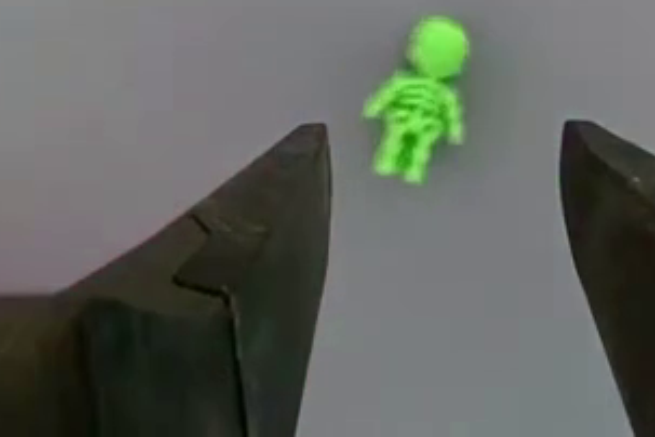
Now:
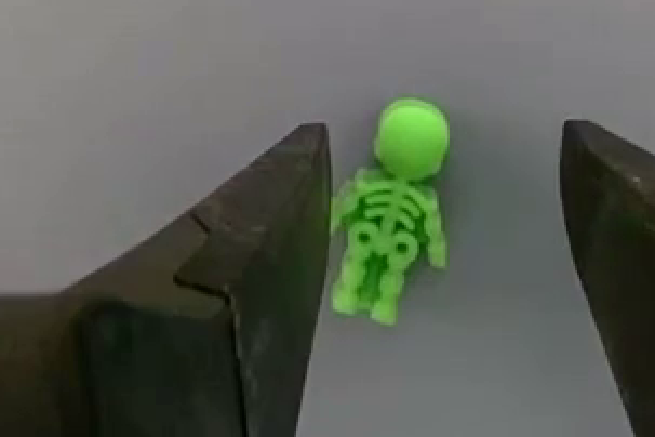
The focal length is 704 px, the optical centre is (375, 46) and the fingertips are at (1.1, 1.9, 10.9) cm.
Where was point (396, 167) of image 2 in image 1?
[426, 68]
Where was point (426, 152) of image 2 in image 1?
[451, 57]
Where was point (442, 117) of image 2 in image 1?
[464, 31]
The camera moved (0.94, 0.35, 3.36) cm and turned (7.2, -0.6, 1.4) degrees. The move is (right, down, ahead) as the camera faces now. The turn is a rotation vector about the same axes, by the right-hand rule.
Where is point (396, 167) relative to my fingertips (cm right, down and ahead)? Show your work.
Same point in image 1: (426, 68)
Lens distortion: small
Without the rotation = (426, 68) rotated by (-7.2, 0.6, -1.4) degrees = (436, 156)
Disparity in x = 436 - 396 = 40 px
Pixels from centre = 436 - 375 = 61 px
Depth = (focal length · move right - pixels from centre · move ahead) / disparity = (704 · 0.94 - 61 · 3.36) / 40 = (661.76 - 204.96) / 40 = 456.8 / 40 = 11.4 cm
Right of the camera = (x - centre x) · depth / focal length = (396 - 375) · 11.4 / 704 = 0.3 cm
Down from the camera = (y - centre y) · depth / focal length = (167 - 46) · 11.4 / 704 = 2.0 cm
Offset = (right, down, depth) - fingertips = (0.3, 2.0, 11.4) - (1.1, 1.9, 10.9) = (-0.8, 0.1, 0.5) cm
Between the fingers? yes
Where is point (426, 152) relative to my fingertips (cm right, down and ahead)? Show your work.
Same point in image 1: (451, 57)
Lens distortion: small
Without the rotation = (451, 57) rotated by (-7.2, 0.6, -1.4) degrees = (461, 144)
Disparity in x = 461 - 426 = 35 px
Pixels from centre = 461 - 375 = 86 px
Depth = (focal length · move right - pixels from centre · move ahead) / disparity = (704 · 0.94 - 86 · 3.36) / 35 = (661.76 - 288.96) / 35 = 372.8 / 35 = 10.7 cm
Right of the camera = (x - centre x) · depth / focal length = (426 - 375) · 10.7 / 704 = 0.8 cm
Down from the camera = (y - centre y) · depth / focal length = (152 - 46) · 10.7 / 704 = 1.6 cm
Offset = (right, down, depth) - fingertips = (0.8, 1.6, 10.7) - (1.1, 1.9, 10.9) = (-0.3, -0.3, -0.2) cm
Between the fingers? yes
